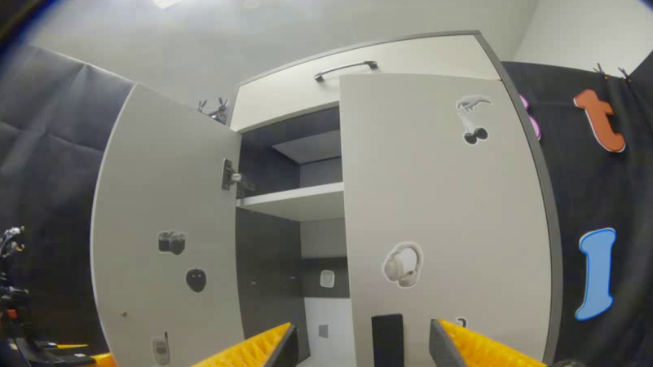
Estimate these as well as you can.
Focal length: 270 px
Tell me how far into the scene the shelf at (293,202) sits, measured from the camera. 0.493 metres
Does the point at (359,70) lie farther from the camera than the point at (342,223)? no
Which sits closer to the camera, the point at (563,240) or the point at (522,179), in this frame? the point at (522,179)
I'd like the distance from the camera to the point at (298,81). 0.484 metres
